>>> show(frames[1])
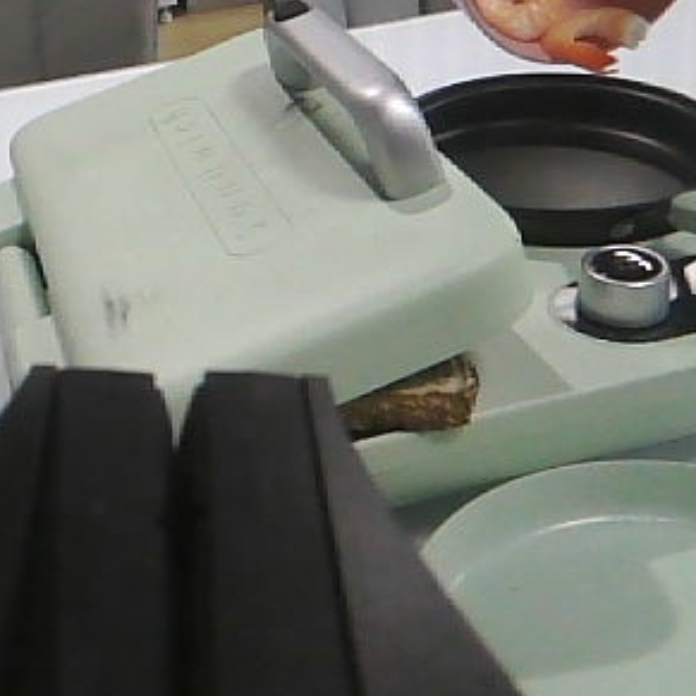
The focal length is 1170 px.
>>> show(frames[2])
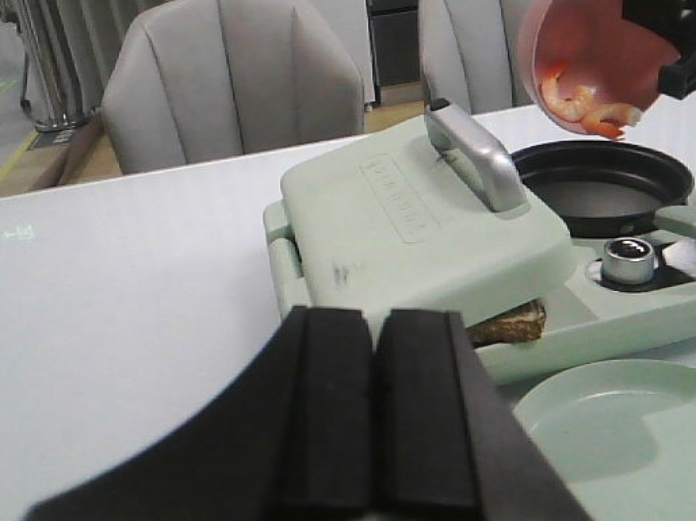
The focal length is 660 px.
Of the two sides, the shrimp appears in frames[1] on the right.
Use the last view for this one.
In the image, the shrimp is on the right.
